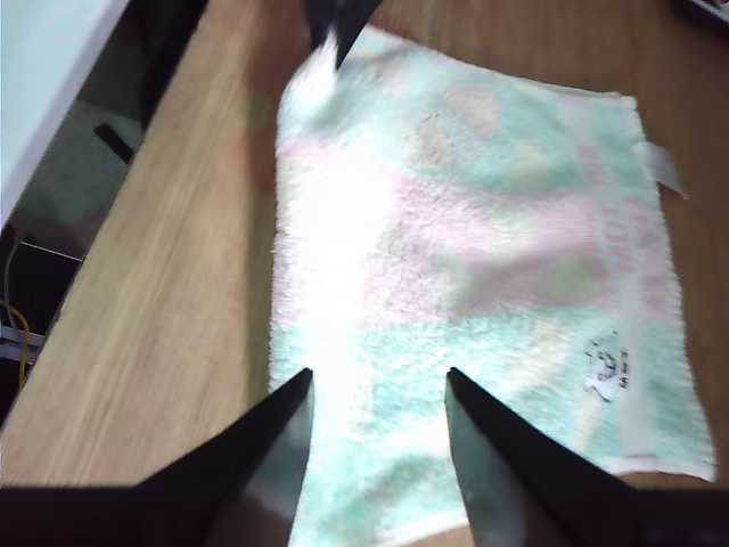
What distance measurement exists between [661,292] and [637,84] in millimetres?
159

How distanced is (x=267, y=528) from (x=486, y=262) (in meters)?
0.190

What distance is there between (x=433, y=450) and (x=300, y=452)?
11.6cm

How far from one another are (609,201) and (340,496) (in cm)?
23.2

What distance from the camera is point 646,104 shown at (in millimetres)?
364

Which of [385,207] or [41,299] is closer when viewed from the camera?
[385,207]

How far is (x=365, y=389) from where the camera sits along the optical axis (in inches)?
8.26

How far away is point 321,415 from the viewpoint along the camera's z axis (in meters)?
0.202

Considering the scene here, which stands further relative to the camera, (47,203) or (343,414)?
(47,203)

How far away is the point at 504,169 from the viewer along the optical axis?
288 mm

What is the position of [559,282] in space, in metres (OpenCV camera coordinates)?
(0.096, 0.003, 0.264)

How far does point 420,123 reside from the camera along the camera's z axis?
27.2 centimetres

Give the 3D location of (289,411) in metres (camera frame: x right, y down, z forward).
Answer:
(-0.017, 0.027, 0.104)

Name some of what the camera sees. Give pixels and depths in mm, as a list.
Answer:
- small tag (661, 164): 347 mm
- towel (456, 227): 260 mm

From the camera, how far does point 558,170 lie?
30.4 centimetres

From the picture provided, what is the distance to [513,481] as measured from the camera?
0.086 metres

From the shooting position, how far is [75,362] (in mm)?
177

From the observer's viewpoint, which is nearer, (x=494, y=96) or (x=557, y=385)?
(x=557, y=385)
